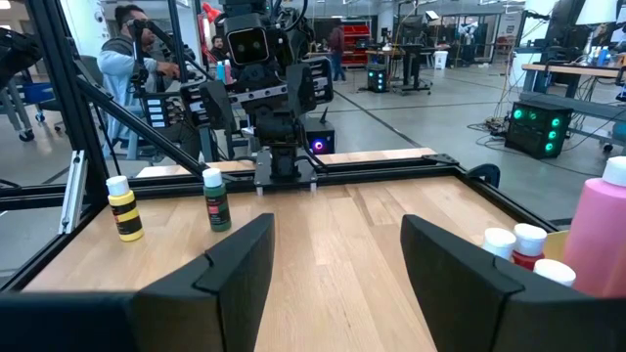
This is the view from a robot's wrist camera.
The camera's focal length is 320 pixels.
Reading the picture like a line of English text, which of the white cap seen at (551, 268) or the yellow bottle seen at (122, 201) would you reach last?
the white cap

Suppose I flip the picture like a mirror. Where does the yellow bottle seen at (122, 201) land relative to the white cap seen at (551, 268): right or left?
right

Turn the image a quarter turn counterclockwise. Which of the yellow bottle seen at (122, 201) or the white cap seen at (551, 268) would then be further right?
the white cap

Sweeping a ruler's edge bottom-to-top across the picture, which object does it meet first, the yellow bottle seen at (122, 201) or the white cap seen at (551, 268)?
the white cap

